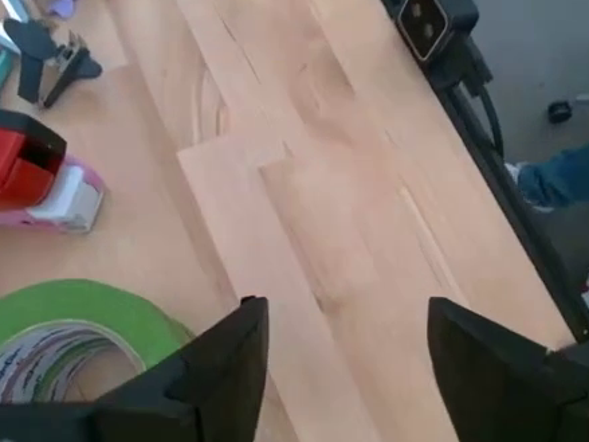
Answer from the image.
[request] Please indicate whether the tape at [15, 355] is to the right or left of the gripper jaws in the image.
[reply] left
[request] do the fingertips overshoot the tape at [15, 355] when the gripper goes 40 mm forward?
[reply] no
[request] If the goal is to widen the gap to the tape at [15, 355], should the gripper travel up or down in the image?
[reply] up
